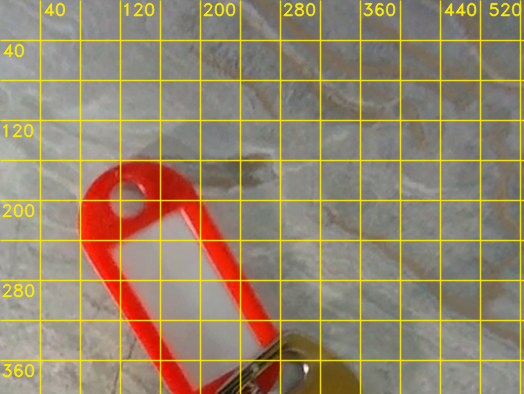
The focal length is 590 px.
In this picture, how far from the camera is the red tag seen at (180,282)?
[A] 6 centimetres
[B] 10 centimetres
[B] 10 centimetres
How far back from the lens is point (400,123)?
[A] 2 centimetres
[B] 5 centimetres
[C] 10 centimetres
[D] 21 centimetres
[C] 10 centimetres
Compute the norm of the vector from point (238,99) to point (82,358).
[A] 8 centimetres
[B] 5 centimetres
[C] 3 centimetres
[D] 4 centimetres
[B] 5 centimetres
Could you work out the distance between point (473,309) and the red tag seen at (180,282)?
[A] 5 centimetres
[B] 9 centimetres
[A] 5 centimetres
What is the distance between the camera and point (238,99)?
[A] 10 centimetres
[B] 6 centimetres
[A] 10 centimetres
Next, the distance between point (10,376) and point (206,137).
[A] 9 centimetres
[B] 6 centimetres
[B] 6 centimetres
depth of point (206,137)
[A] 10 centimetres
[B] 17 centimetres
[A] 10 centimetres
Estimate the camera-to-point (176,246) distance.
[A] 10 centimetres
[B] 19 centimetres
[A] 10 centimetres
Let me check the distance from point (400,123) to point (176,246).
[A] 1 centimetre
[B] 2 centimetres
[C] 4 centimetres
[C] 4 centimetres
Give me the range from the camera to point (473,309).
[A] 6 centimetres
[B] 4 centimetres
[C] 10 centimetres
[C] 10 centimetres
